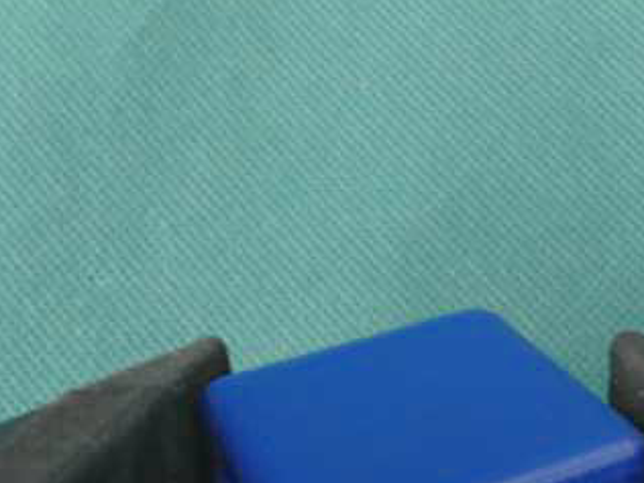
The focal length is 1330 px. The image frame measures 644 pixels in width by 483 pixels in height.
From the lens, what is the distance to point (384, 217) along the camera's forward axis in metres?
0.214

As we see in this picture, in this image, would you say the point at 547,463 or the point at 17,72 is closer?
the point at 547,463

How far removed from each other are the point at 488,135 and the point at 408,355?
0.076 meters

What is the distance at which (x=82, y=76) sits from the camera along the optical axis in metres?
0.228

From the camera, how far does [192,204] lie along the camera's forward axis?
217mm

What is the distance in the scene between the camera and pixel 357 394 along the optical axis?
0.145 metres

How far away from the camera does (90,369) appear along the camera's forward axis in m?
0.208

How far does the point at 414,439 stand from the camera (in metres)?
0.136

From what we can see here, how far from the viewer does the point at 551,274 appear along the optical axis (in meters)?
0.208

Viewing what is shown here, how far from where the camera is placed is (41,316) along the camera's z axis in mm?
212

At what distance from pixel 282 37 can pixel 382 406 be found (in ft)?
0.333

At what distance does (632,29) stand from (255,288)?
0.254ft

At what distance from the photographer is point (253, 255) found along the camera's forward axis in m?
0.213

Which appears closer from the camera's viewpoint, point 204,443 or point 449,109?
point 204,443

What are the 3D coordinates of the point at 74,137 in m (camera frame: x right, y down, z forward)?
(-0.040, -0.017, 0.223)

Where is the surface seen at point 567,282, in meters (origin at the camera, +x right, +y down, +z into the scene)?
(0.039, 0.006, 0.207)

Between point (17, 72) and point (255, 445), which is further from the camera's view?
point (17, 72)

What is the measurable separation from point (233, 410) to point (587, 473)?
0.038m

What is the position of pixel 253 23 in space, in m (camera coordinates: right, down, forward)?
(-0.011, -0.037, 0.230)

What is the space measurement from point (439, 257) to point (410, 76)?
0.033 metres

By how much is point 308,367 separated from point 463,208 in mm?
71
